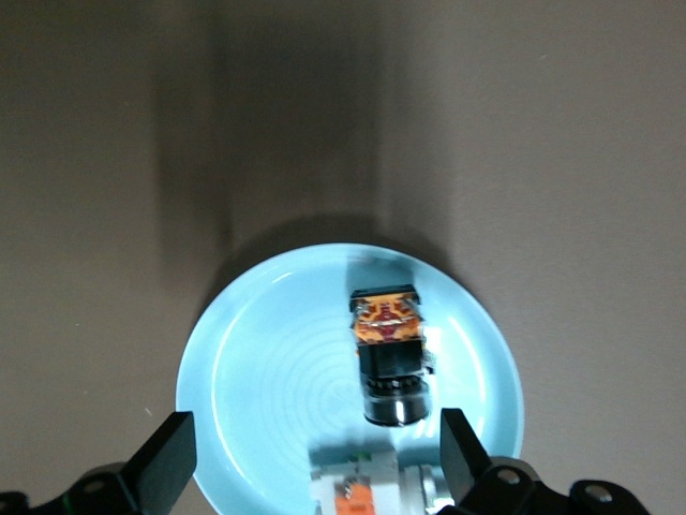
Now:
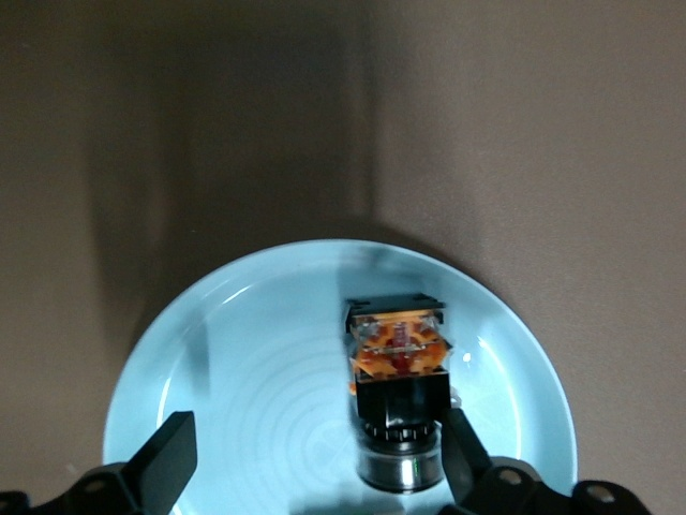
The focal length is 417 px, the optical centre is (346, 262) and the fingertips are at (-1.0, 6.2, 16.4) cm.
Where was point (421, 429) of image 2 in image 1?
[405, 381]
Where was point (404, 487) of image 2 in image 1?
[397, 421]
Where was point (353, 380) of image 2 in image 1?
[356, 347]
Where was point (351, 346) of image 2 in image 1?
[350, 320]
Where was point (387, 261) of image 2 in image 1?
[380, 259]
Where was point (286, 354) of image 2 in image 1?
[307, 328]
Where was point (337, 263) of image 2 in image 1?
[343, 261]
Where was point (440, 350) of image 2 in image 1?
[415, 323]
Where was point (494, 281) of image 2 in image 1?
[463, 275]
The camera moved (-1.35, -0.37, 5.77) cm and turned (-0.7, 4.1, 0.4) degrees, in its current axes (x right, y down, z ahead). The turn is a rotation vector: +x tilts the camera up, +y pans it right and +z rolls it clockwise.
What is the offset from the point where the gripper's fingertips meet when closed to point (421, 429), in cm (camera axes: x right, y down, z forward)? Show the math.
Same point in image 1: (405, 381)
Lens distortion: small
Without the rotation = (405, 381) rotated by (0.7, -4.1, -0.4) degrees = (375, 374)
Disparity in y = 374 − 429 = -55 px
Pixels from centre = 374 − 262 = 112 px
Depth = (focal length × move down − pixels from centre × move ahead) ÷ disparity = (417 × (-0.37) − 112 × 5.77) ÷ (-55) = (-154.29 − 646.24) ÷ (-55) = -800.53 ÷ (-55) = 14.6 cm
Right of the camera = (x − centre x) × depth ÷ focal length = (421 − 346) × 14.6 ÷ 417 = 2.6 cm
Down from the camera = (y − centre y) × depth ÷ focal length = (429 − 262) × 14.6 ÷ 417 = 5.8 cm
From the fingertips = (right, down, depth) − fingertips = (2.6, 5.8, 14.6) − (-1.0, 6.2, 16.4) = (3.6, -0.4, -1.8) cm
Between the fingers? maybe
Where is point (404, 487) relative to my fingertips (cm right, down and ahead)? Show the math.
Same point in image 1: (397, 421)
Lens distortion: small
Without the rotation = (397, 421) rotated by (0.7, -4.1, -0.4) degrees = (368, 414)
Disparity in y = 414 − 487 = -73 px
Pixels from centre = 414 − 262 = 152 px
Depth = (focal length × move down − pixels from centre × move ahead) ÷ disparity = (417 × (-0.37) − 152 × 5.77) ÷ (-73) = (-154.29 − 877.04) ÷ (-73) = -1031.33 ÷ (-73) = 14.1 cm
Right of the camera = (x − centre x) × depth ÷ focal length = (404 − 346) × 14.1 ÷ 417 = 2.0 cm
Down from the camera = (y − centre y) × depth ÷ focal length = (487 − 262) × 14.1 ÷ 417 = 7.6 cm
From the fingertips = (right, down, depth) − fingertips = (2.0, 7.6, 14.1) − (-1.0, 6.2, 16.4) = (3.0, 1.4, -2.3) cm
Between the fingers? maybe
